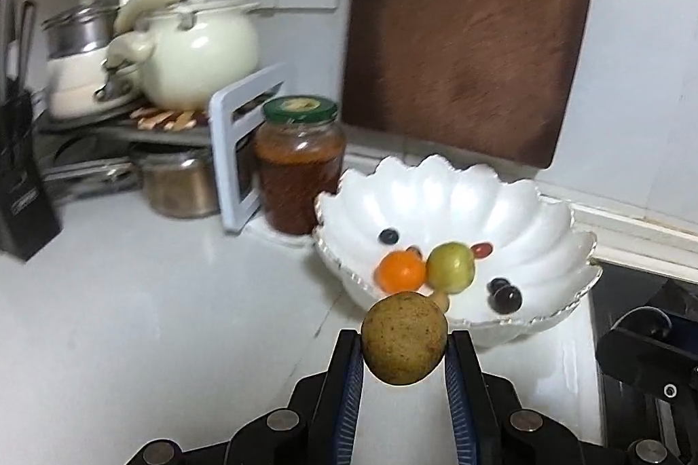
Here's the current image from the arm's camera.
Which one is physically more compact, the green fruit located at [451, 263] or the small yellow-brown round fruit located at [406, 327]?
the small yellow-brown round fruit
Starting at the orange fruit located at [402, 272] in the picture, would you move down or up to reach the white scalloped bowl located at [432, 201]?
up
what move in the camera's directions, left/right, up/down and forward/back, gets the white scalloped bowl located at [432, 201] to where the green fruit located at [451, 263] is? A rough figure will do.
right: 7 millimetres, then down: 66 millimetres, then back: 130 millimetres
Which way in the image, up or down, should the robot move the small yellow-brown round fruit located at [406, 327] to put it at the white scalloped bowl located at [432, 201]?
up
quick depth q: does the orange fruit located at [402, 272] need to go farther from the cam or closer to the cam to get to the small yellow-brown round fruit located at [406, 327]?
closer
